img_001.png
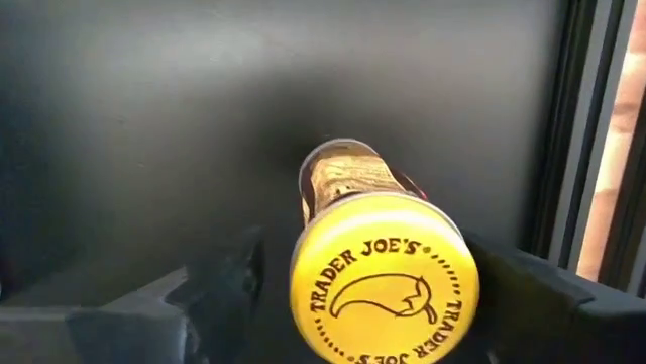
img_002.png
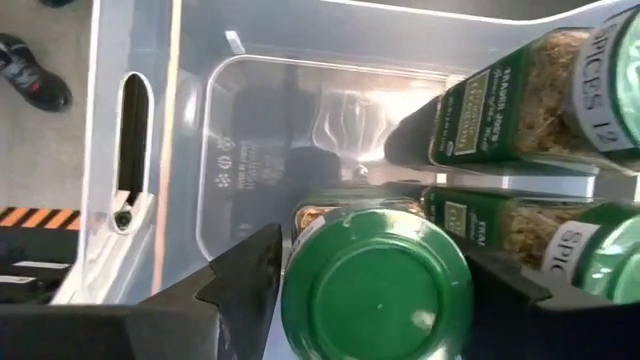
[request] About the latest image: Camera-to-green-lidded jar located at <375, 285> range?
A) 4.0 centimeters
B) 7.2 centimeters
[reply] B
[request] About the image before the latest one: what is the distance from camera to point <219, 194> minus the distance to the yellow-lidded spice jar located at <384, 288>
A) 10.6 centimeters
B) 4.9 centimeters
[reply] A
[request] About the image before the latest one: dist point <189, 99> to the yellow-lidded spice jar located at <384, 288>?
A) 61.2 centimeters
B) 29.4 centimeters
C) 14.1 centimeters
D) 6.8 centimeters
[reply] C
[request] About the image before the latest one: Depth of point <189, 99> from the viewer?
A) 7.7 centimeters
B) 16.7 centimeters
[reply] B
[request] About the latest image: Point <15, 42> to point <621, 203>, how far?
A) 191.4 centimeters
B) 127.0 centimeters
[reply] B
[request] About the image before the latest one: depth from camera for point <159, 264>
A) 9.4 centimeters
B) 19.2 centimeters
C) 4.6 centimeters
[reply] B
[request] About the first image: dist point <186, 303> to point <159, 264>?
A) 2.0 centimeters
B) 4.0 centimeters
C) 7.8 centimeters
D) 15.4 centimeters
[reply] D
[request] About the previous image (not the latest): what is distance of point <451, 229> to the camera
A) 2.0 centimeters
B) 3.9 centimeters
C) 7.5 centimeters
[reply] C
